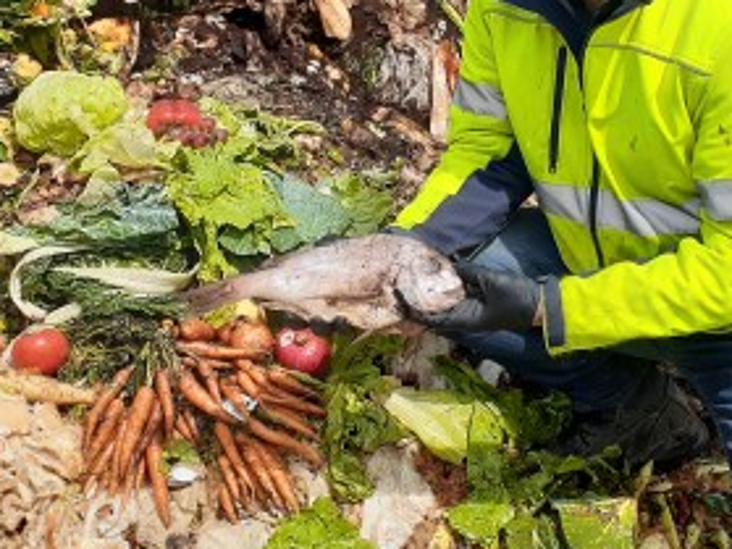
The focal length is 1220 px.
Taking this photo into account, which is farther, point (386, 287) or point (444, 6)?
point (444, 6)

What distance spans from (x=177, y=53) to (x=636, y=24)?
2.59 m

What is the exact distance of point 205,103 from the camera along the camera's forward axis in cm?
451

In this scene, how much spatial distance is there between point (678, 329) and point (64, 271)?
1918 mm

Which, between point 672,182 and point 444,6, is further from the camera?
point 444,6

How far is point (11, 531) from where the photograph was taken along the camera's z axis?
3312 mm

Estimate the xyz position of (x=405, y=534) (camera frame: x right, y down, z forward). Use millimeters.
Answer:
(108, 713, 3434)

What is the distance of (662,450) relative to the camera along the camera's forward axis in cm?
352

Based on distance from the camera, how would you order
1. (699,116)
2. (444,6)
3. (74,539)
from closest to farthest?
1. (699,116)
2. (74,539)
3. (444,6)

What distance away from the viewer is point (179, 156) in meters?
4.08

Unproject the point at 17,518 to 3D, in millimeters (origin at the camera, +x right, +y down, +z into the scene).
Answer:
(-930, 646, 3295)

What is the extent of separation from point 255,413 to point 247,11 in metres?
2.18

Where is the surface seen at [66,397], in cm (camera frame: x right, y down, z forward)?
(-86, 35, 351)

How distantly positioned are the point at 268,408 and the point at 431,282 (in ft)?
2.50

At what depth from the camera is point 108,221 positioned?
3861mm

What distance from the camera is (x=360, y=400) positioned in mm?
3629

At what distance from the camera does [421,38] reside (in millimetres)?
5308

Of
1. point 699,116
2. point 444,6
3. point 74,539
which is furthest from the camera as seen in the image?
point 444,6

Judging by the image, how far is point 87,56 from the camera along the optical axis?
4.62 metres

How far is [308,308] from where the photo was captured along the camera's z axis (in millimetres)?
3156

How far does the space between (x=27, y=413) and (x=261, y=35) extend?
2.22 meters

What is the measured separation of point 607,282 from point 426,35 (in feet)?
9.11
